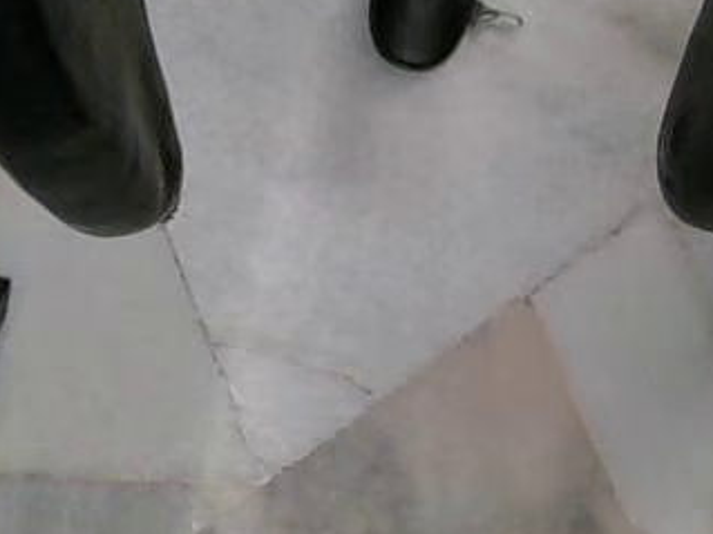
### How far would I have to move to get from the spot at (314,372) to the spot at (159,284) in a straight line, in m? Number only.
0.123

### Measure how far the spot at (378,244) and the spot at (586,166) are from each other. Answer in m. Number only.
0.158

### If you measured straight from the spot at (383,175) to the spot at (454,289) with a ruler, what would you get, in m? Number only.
0.095

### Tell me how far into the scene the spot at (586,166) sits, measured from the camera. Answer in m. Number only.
0.624

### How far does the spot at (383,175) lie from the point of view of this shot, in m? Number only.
0.622

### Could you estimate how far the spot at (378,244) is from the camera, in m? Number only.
0.625

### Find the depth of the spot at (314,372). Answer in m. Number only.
0.628

